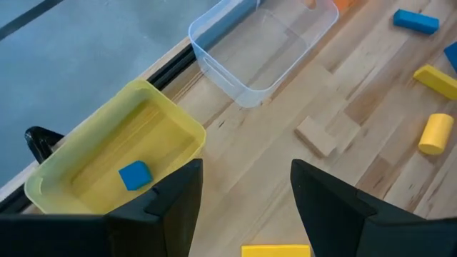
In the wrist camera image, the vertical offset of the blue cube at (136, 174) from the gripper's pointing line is 100 mm down.
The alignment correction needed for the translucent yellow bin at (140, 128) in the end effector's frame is 145 mm left and 60 mm down.
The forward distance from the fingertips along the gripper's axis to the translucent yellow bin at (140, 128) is 228 mm.
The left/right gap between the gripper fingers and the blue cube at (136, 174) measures 133 mm left.
